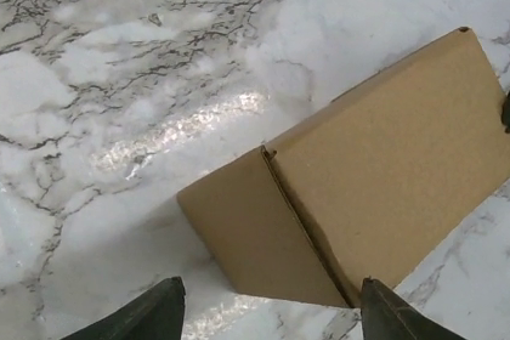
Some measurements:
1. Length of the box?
about 142 mm
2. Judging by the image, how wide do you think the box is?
about 62 mm
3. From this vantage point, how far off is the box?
about 157 mm
